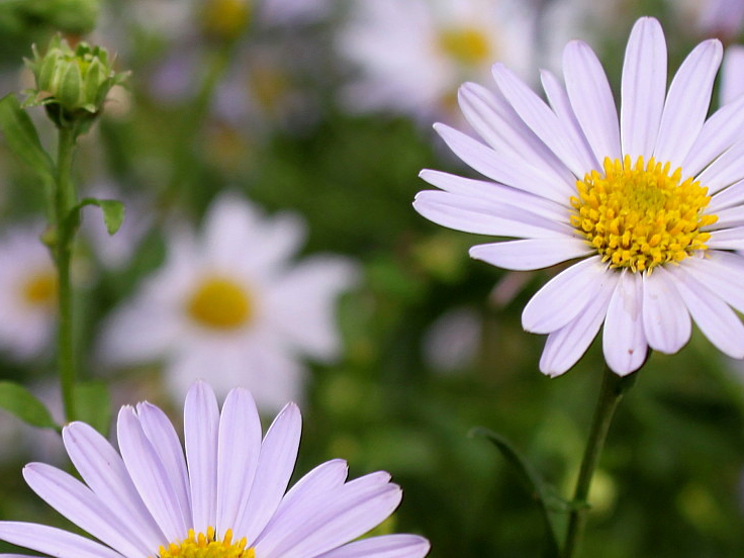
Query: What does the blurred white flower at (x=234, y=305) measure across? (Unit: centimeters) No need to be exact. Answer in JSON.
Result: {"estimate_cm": 4}
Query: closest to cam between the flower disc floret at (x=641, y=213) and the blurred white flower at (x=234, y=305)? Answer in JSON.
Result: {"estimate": "flower disc floret"}
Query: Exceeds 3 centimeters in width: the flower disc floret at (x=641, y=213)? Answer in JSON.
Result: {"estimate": false}
